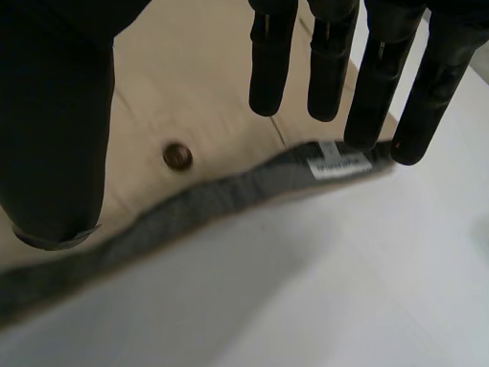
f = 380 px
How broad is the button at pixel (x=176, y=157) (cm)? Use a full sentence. Edge to edge, the button at pixel (x=176, y=157) spans 2.2 cm.
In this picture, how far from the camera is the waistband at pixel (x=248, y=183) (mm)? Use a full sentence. The distance between the lens and the waistband at pixel (x=248, y=183) is 256 mm.
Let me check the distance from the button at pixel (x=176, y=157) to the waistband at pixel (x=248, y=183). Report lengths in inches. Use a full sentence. Going straight from the button at pixel (x=176, y=157) to the waistband at pixel (x=248, y=183) covers 2.0 in.
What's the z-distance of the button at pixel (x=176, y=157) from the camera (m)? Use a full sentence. In this image, the depth of the button at pixel (x=176, y=157) is roughly 0.240 m.
